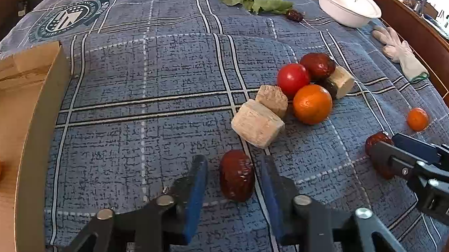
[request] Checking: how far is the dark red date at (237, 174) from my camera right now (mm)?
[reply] 109 millimeters
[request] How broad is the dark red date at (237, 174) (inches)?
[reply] 0.8 inches
